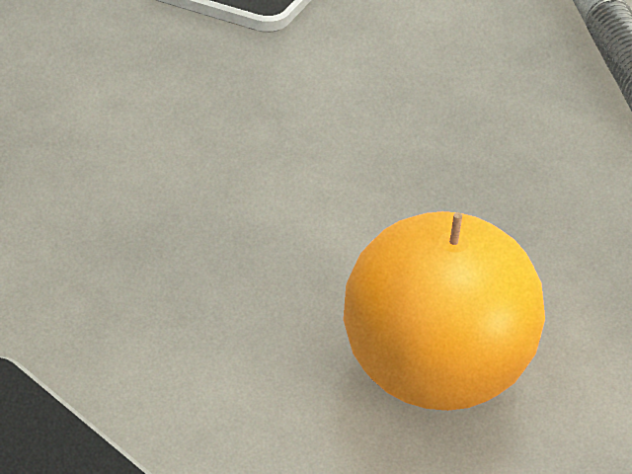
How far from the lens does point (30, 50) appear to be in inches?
19.63

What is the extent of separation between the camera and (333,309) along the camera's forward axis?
391 mm

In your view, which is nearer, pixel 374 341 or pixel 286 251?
pixel 374 341

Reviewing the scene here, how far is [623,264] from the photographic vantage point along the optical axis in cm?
41.3

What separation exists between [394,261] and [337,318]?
0.194 ft

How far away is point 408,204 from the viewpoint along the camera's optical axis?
43.3cm

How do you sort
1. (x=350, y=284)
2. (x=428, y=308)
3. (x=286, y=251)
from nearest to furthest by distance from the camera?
(x=428, y=308) < (x=350, y=284) < (x=286, y=251)

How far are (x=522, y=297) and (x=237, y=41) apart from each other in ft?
0.736

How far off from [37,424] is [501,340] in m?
0.136

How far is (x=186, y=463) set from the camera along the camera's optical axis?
343 mm

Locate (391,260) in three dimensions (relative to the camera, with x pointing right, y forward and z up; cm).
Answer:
(2.2, 33.6, -0.7)

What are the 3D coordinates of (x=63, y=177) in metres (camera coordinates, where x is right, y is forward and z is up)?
(-0.094, 0.437, 0.022)

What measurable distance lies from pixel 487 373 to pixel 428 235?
0.043 metres

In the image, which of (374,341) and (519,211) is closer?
(374,341)

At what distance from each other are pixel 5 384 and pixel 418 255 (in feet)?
0.425

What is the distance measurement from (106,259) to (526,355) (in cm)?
15.2

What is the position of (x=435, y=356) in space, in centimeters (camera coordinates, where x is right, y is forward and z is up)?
(3.3, 32.7, -3.3)

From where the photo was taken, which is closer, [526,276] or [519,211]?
[526,276]

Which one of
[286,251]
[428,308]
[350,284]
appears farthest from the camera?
[286,251]

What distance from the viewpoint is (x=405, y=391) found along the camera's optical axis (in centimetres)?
33.9

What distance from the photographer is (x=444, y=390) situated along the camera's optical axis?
0.333 meters

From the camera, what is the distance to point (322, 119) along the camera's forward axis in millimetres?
470

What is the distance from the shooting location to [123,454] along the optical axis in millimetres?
334
